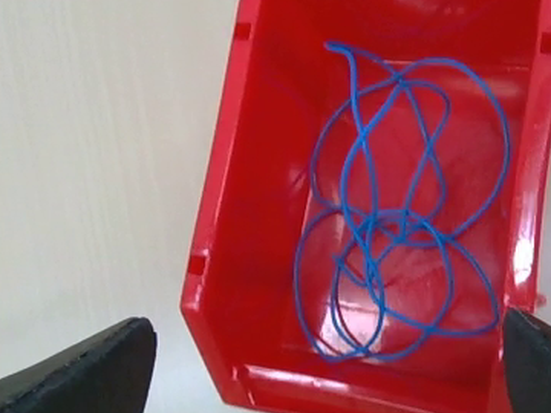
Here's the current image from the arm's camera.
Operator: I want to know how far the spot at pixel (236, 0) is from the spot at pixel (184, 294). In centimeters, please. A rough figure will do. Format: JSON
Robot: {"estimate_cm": 18}
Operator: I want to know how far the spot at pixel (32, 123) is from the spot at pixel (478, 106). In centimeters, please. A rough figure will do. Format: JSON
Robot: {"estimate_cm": 25}
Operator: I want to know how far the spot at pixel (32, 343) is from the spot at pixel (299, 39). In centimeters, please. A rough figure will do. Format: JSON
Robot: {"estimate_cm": 22}
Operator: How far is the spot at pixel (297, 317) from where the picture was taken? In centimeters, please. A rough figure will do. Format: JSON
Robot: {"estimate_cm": 28}
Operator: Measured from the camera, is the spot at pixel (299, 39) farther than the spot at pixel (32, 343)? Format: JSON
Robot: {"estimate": false}
